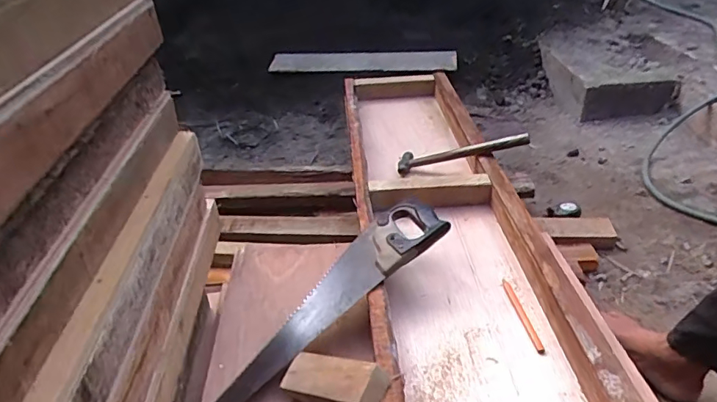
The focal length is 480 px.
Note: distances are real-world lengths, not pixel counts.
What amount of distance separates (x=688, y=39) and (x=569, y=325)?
1810mm

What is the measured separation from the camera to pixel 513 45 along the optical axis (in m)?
2.079

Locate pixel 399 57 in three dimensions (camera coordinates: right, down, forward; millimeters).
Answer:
(166, -584, 1964)

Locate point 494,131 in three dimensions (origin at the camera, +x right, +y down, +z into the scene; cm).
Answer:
(49.3, -25.3, 175.8)

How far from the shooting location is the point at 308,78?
1997 millimetres

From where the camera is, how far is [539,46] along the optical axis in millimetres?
2018

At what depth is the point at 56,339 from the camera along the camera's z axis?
418mm

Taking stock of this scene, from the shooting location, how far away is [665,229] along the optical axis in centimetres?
118.4

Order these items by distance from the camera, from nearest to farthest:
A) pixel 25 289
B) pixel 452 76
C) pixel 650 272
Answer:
pixel 25 289 → pixel 650 272 → pixel 452 76

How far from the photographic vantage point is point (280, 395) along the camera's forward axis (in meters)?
0.642

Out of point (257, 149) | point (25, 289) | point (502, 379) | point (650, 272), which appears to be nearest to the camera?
point (25, 289)

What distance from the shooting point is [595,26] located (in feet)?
6.969

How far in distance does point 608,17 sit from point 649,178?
119.0cm

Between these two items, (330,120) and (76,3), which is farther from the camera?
(330,120)

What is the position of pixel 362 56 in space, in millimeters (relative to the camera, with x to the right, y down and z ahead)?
(17, -616, 2050)

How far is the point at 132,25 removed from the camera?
2.047 ft

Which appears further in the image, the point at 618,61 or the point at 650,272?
the point at 618,61

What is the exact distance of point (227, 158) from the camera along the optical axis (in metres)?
1.642

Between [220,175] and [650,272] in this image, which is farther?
[220,175]

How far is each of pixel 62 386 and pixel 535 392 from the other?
55.3cm

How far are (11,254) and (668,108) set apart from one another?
70.55 inches

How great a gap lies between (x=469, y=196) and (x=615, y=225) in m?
0.453

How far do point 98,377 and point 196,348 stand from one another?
1.375ft
